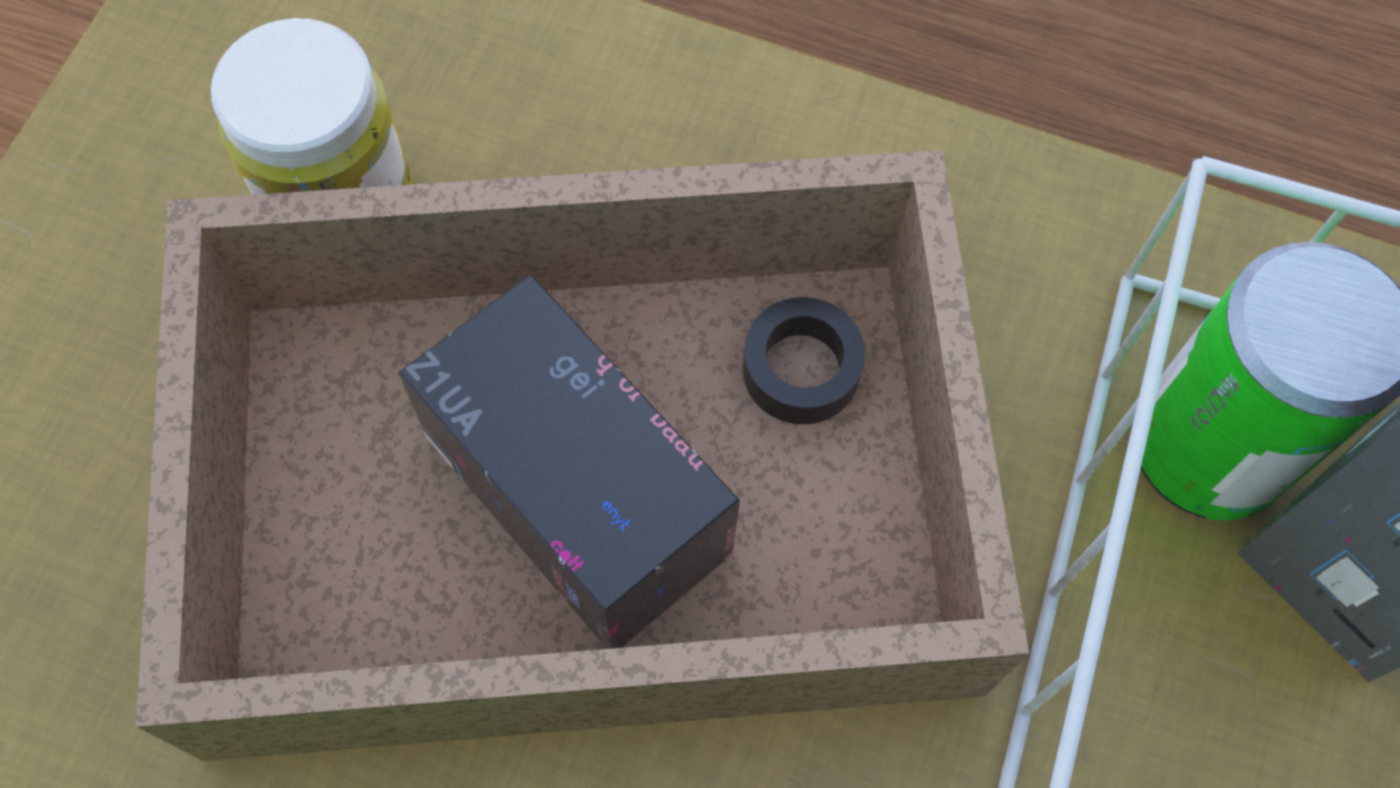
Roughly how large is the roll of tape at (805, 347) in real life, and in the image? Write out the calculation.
Actual size ≈ 5.3 cm
Endpoints: (784, 421), (819, 299)
Size in the image = √((819 - 784)² + (421 - 299)²) = 127 px
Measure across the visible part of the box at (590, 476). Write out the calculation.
Actual size ≈ 13.2 cm
Endpoints: (461, 326), (687, 590)
Size in the image = √((687 - 461)² + (590 - 326)²) = 348 px
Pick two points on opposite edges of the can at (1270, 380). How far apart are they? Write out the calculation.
Actual size ≈ 6.5 cm
Endpoints: (1212, 310), (1330, 452)
Size in the image = √((1330 - 1212)² + (452 - 310)²) = 185 px
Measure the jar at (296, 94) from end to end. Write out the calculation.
Actual size ≈ 6.8 cm
Endpoints: (274, 22), (326, 189)
Size in the image = √((326 - 274)² + (189 - 22)²) = 175 px
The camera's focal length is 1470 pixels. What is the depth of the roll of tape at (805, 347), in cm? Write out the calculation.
Depth = focal length × actual size / size in the image = 1470 × 5.3 / 127 = 61.3 cm
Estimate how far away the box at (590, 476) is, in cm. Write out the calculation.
Depth = focal length × actual size / size in the image = 1470 × 13.2 / 348 = 55.8 cm
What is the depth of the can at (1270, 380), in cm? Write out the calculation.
Depth = focal length × actual size / size in the image = 1470 × 6.5 / 185 = 51.6 cm
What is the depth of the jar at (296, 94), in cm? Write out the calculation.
Depth = focal length × actual size / size in the image = 1470 × 6.8 / 175 = 57.1 cm
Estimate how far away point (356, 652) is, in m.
0.571
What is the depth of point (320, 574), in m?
0.582
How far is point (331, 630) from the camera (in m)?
0.574
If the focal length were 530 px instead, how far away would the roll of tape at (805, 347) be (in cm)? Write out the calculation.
Depth = focal length × actual size / size in the image = 530 × 5.3 / 127 = 22.1 cm
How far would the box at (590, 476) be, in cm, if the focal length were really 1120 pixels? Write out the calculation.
Depth = focal length × actual size / size in the image = 1120 × 13.2 / 348 = 42.5 cm
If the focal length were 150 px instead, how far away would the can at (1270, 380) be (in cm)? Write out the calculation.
Depth = focal length × actual size / size in the image = 150 × 6.5 / 185 = 5.3 cm
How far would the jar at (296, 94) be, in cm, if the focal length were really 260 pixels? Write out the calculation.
Depth = focal length × actual size / size in the image = 260 × 6.8 / 175 = 10.1 cm
